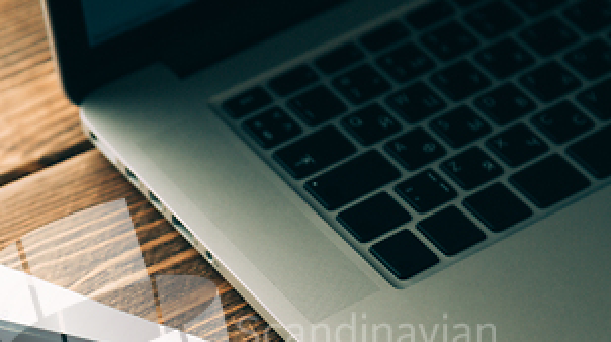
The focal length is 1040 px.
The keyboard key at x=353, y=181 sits 341 mm from the camera.
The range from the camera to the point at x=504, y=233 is 333 mm.
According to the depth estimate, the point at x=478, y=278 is 323 mm from the camera.
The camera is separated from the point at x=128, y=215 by 365 mm.
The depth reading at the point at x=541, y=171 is 345 mm.
